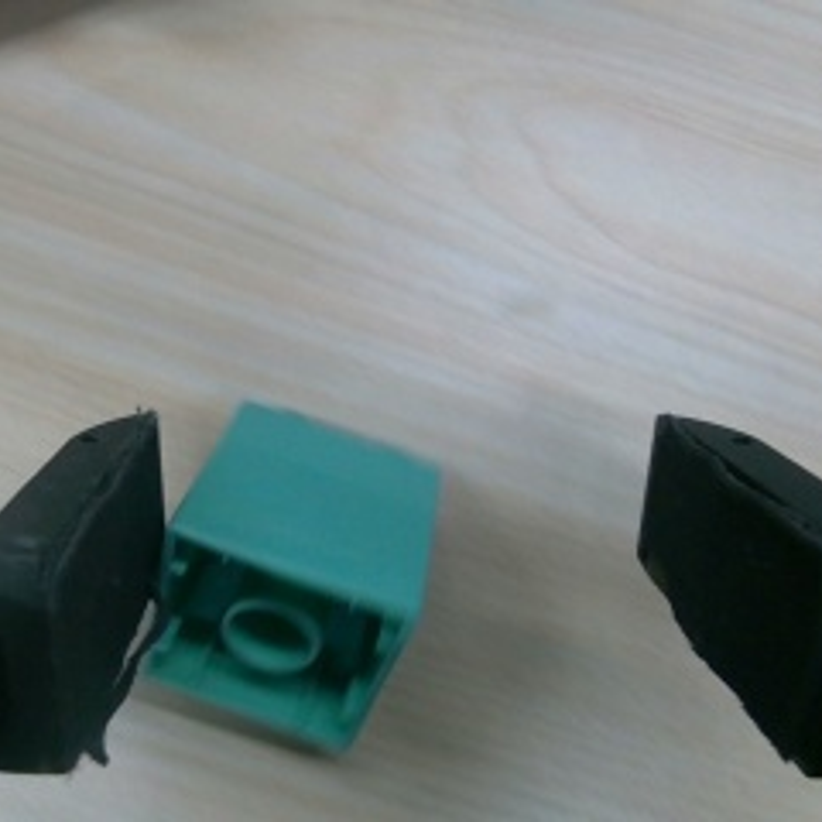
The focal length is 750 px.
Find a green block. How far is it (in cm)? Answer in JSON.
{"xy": [306, 549], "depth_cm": 10.1}
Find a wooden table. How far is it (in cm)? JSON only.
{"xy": [724, 220], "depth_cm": 13.6}
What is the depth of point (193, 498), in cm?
8.7
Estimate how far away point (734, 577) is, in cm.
7.9
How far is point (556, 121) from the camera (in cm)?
13.8
